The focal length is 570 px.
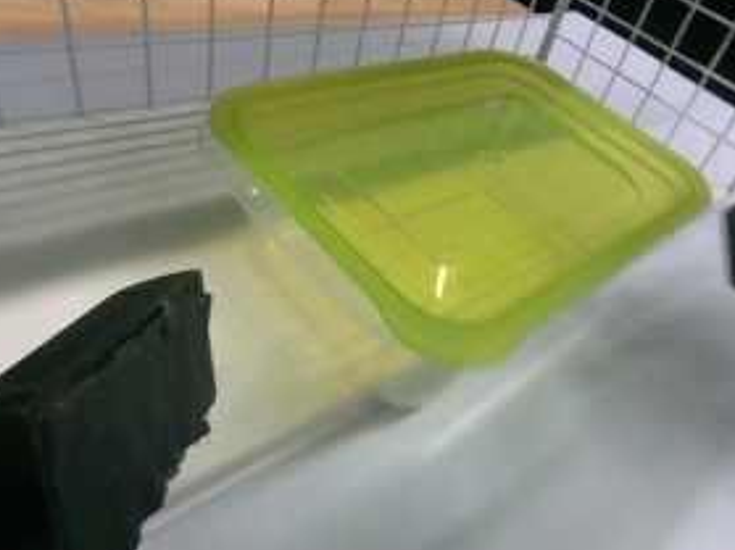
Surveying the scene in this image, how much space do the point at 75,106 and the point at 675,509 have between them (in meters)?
0.27

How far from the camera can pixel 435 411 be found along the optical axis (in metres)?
0.18

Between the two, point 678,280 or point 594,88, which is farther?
point 594,88

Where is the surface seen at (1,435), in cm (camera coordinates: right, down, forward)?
(-3.2, 1.4, 5.4)

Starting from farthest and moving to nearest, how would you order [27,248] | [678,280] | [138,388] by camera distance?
1. [678,280]
2. [27,248]
3. [138,388]

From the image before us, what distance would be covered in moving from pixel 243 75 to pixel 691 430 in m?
0.26

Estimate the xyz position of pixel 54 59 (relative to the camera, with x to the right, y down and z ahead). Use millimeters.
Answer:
(-134, -93, 263)

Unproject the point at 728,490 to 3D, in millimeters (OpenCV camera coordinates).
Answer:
(123, 74, 181)

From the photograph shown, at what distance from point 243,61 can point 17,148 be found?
0.12m

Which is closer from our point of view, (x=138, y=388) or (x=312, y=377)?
(x=138, y=388)

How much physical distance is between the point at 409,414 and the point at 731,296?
18.3 cm

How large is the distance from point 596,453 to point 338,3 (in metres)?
0.33

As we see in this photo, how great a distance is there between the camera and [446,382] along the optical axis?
0.632 feet

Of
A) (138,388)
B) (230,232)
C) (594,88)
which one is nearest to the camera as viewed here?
(138,388)

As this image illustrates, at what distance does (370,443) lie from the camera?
0.17 metres

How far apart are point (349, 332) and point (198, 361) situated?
0.337 ft

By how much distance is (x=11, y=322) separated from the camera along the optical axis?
0.16 metres

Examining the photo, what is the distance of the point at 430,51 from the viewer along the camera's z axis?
0.36m

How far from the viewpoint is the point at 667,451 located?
7.40 inches

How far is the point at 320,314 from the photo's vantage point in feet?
0.61

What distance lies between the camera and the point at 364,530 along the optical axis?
15.4 centimetres

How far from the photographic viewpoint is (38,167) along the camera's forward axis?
208 millimetres

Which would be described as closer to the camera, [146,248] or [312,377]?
[312,377]
